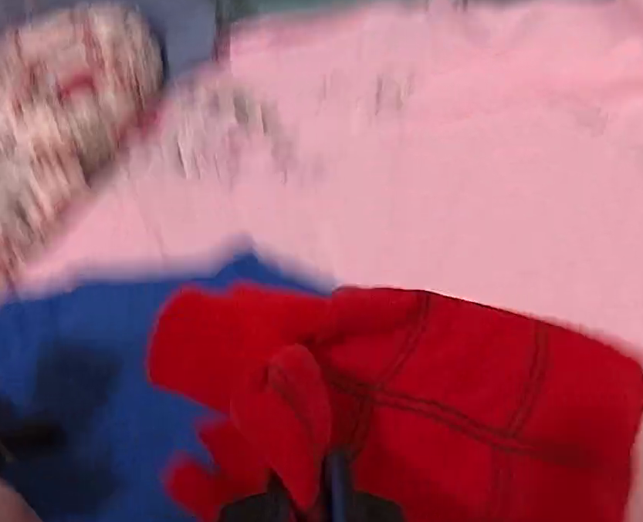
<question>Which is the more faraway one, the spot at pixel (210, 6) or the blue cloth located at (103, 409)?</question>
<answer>the spot at pixel (210, 6)</answer>
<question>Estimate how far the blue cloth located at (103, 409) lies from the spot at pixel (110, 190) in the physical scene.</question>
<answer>350 mm</answer>
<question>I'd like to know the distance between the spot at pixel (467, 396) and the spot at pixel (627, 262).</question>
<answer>153 mm</answer>
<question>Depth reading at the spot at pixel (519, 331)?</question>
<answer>158 mm</answer>
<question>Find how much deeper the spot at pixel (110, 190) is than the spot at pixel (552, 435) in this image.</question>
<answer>393 mm</answer>
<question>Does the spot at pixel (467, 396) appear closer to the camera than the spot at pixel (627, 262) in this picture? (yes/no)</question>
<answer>yes</answer>
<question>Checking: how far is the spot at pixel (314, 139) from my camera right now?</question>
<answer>421 mm</answer>
